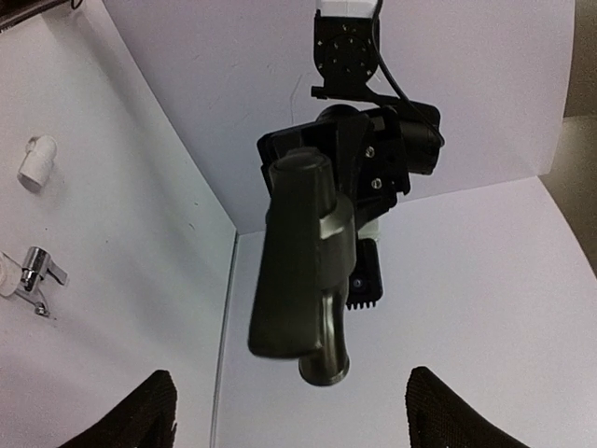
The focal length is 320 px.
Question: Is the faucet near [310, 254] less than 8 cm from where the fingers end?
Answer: Yes

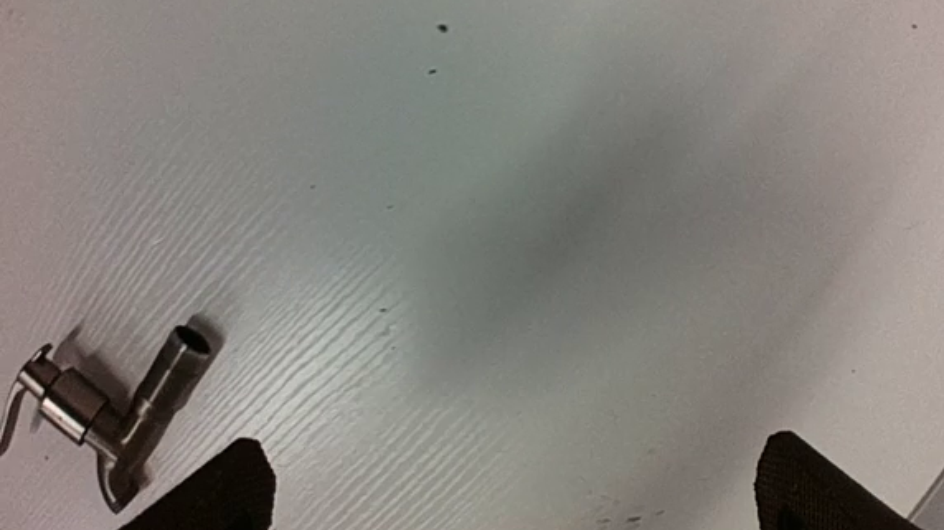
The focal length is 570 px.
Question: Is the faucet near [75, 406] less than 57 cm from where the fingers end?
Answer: Yes

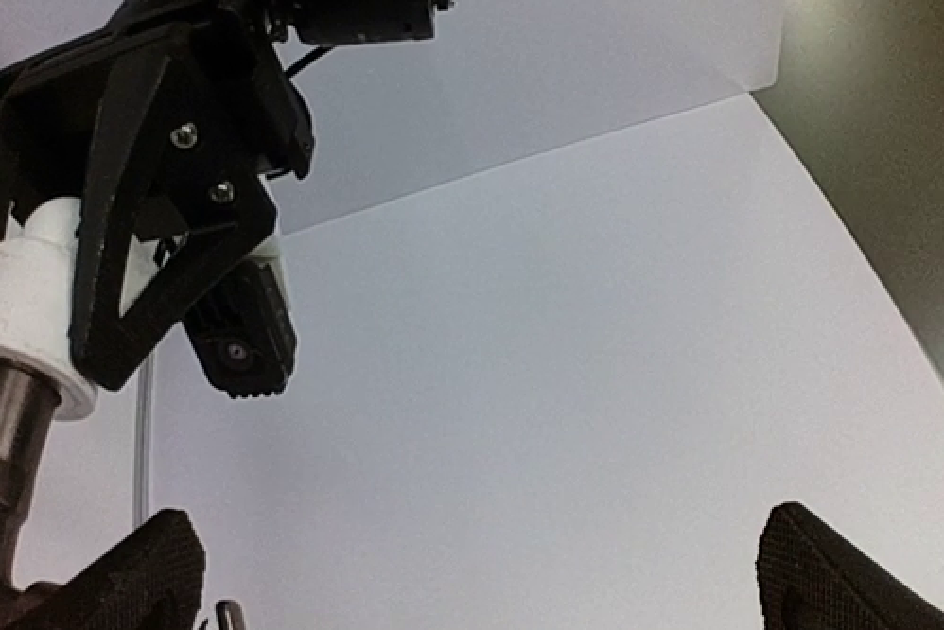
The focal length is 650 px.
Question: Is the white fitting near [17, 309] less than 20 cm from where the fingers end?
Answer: Yes

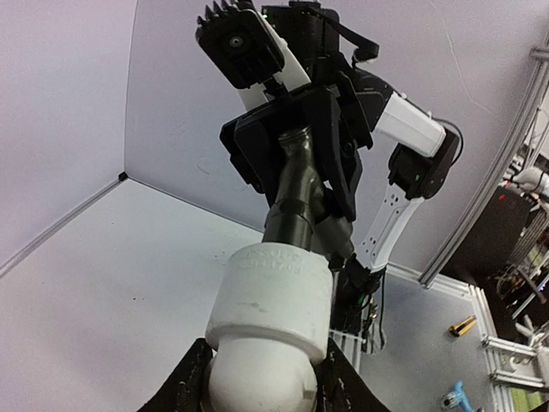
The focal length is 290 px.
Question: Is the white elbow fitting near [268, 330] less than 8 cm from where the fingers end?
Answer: Yes

